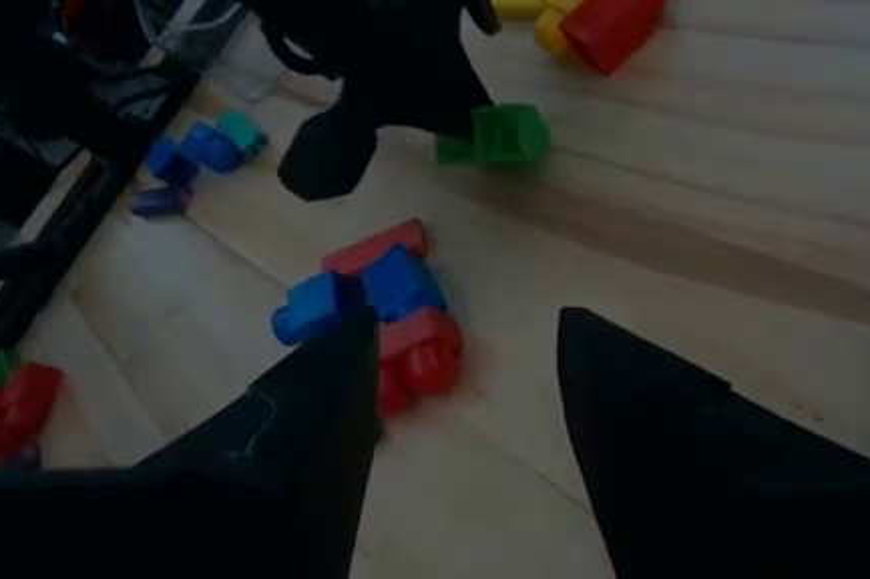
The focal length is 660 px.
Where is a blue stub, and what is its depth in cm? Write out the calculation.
Location: (398, 284)
Opposite edges: (371, 302), (430, 273)
Size in pixels = sqrt((430 - 371)**2 + (302 - 273)**2) = 66 px
Real size ~ 3.8 cm
Depth = focal length * real size / size in pixels = 660 * 3.8 / 66 = 38.0 cm
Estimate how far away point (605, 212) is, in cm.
35.8
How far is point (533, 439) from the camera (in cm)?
32.1
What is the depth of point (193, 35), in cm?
73.0
